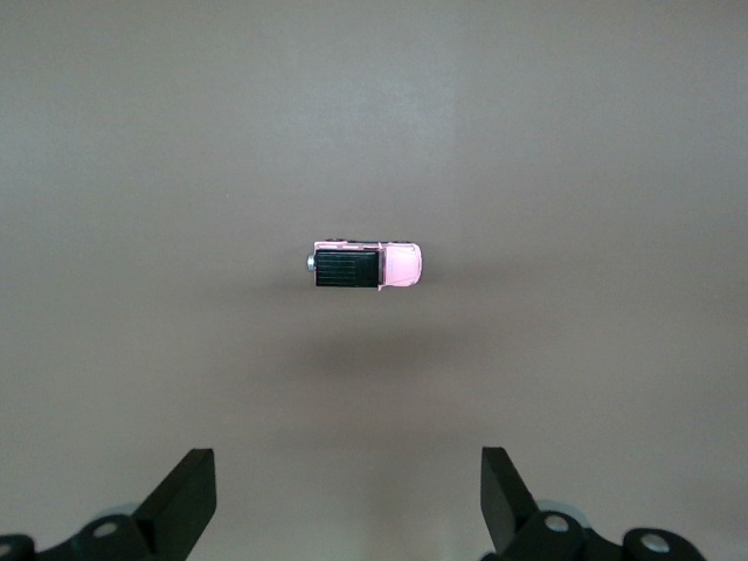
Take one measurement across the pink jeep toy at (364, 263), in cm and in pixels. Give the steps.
Physical span ≈ 5.0 cm
Endpoints: (363, 286), (365, 241)
Span in pixels = sqrt((365 - 363)^2 + (286 - 241)^2) = 45 px
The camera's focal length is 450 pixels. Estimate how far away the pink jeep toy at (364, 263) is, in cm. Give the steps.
Distance from the camera = focal length * physical span / span in pixels = 450 * 5.0 / 45 = 50.0 cm
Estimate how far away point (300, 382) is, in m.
0.587
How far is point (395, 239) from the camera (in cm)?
54.7
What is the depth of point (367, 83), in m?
0.508
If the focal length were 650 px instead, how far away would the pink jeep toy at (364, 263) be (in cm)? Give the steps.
Distance from the camera = focal length * physical span / span in pixels = 650 * 5.0 / 45 = 72.2 cm
